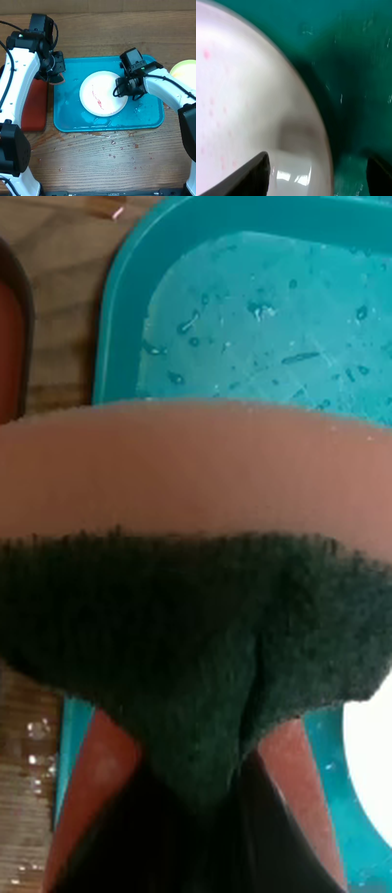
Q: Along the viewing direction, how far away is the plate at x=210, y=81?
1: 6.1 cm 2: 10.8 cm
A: 2
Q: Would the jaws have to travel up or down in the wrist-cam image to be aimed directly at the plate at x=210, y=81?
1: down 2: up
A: 2
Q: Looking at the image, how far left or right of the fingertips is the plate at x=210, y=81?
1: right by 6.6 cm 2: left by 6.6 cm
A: 2
